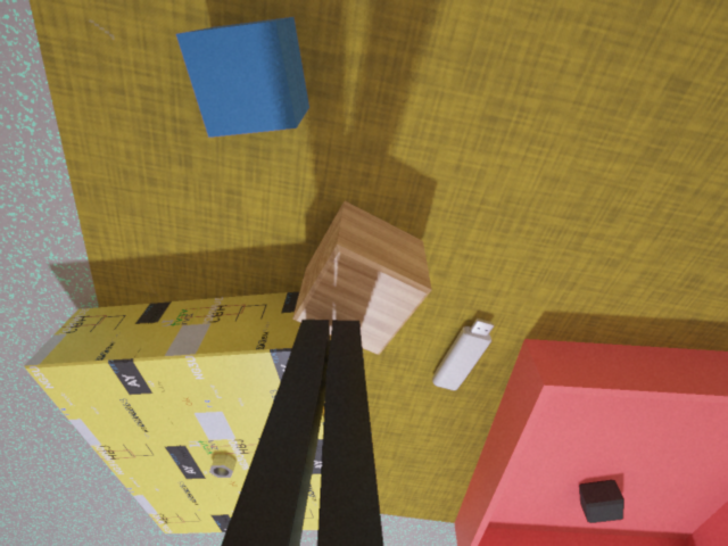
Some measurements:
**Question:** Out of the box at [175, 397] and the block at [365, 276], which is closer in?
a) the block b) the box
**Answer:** a

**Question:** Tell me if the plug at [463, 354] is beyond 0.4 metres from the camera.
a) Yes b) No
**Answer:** b

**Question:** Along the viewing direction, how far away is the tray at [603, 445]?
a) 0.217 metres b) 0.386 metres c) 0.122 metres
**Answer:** a

